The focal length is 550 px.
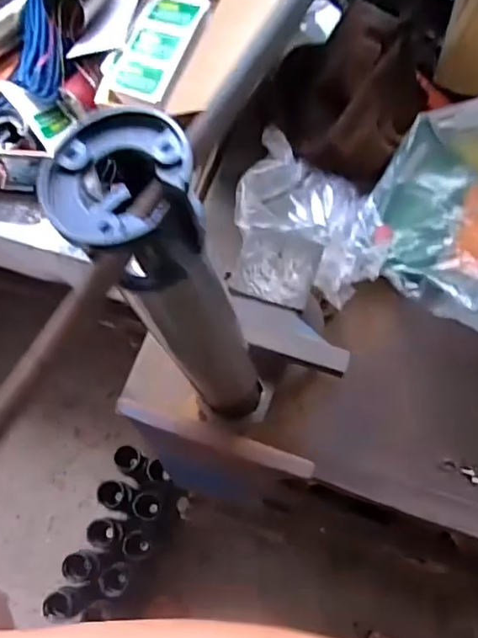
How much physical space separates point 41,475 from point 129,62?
0.97 metres

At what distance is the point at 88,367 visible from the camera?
4.787 ft

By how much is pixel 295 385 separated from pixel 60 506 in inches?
36.26

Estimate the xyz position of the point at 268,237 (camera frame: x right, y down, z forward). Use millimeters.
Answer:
(32, -86, 657)

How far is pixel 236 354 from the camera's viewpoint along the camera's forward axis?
462 mm

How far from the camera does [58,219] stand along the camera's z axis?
27.5 cm

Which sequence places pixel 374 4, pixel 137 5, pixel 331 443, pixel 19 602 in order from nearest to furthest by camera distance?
pixel 331 443 < pixel 374 4 < pixel 137 5 < pixel 19 602

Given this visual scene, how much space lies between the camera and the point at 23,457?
136.8 cm

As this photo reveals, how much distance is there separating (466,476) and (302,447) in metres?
0.21

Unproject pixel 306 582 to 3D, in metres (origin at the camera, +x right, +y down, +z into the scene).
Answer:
(0.174, 0.674, 1.320)

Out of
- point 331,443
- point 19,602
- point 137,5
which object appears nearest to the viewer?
point 331,443

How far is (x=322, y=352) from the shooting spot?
547mm

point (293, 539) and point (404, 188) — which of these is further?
point (293, 539)

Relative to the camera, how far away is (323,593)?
1.31 metres

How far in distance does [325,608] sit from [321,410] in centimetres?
84.2

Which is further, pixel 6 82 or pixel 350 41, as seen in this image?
pixel 6 82

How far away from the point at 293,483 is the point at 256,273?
825 mm

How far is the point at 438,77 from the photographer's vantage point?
810 mm

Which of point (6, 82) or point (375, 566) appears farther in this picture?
point (375, 566)

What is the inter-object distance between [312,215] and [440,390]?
0.29 metres

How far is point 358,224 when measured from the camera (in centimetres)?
73.6

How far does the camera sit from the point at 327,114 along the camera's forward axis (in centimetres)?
79.0

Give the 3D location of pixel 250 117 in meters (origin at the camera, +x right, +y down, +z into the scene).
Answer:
(0.013, -0.277, 0.848)
